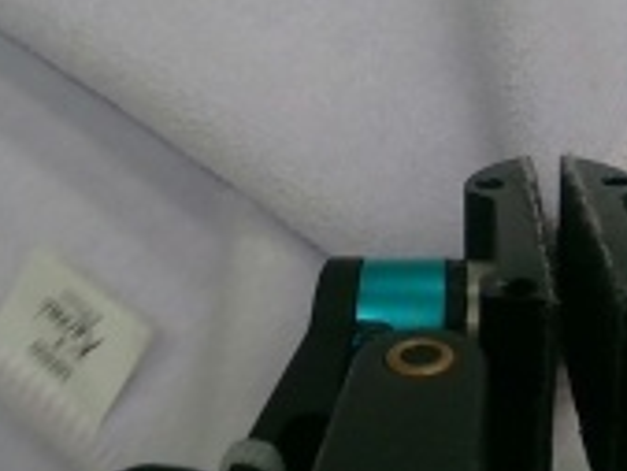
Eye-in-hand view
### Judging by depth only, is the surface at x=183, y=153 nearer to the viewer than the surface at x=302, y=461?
No.

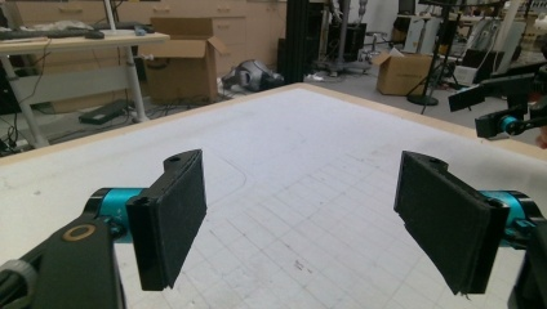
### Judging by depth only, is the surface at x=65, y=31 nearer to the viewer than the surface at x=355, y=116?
No.

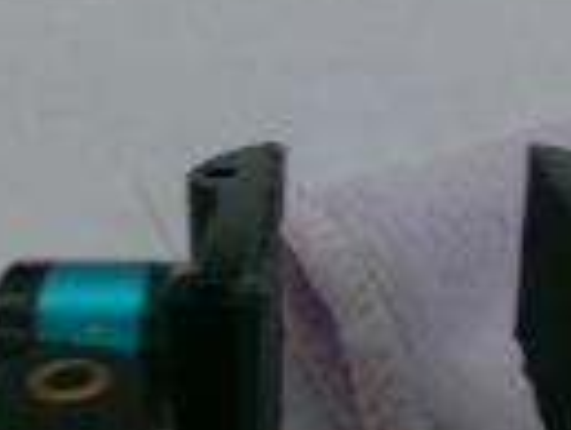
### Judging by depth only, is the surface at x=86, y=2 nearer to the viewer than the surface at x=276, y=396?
No.

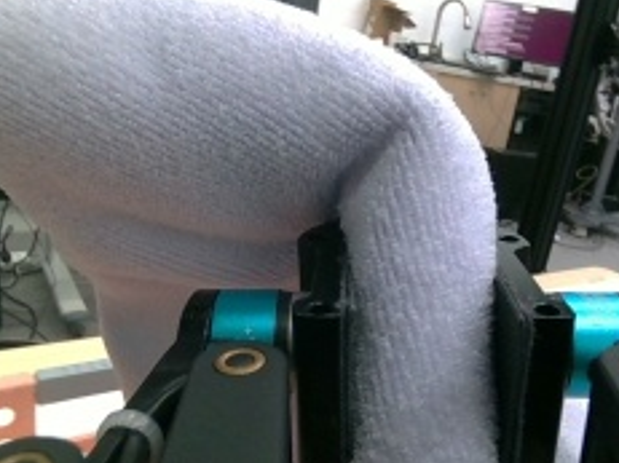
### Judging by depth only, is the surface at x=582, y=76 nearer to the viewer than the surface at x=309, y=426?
No.

